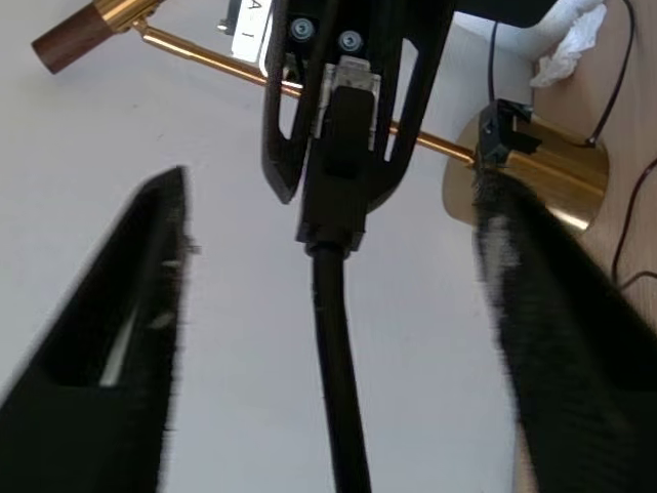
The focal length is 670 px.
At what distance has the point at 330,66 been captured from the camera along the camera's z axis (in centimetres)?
14.1

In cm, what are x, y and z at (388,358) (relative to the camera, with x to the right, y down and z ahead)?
(5.1, 9.6, 59.3)

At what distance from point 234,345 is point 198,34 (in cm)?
32.5

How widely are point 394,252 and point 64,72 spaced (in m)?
0.35

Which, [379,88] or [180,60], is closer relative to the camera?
[379,88]

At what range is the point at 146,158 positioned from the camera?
0.59 meters

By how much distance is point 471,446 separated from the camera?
0.59 m

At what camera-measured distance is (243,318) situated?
558 mm

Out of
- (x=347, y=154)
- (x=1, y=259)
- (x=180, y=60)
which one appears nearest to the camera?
(x=347, y=154)

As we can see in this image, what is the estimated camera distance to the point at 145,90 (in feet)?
2.03

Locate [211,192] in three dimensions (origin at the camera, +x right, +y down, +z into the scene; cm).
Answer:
(-10.7, -5.0, 59.8)

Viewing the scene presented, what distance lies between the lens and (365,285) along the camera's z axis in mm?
616

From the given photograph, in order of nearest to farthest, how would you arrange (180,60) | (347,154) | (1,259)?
1. (347,154)
2. (1,259)
3. (180,60)

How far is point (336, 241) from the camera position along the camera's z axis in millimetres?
121

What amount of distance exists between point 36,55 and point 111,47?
0.07 metres

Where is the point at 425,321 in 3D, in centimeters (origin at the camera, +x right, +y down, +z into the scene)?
(8.7, 6.7, 62.3)

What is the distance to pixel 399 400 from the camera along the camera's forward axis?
580mm

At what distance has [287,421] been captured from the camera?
535 millimetres

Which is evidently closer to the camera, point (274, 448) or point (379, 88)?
point (379, 88)

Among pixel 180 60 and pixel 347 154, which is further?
pixel 180 60

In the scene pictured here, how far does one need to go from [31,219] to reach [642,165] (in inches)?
20.17

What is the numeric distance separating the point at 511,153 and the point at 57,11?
1.445ft

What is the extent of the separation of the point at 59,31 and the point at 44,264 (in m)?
0.20
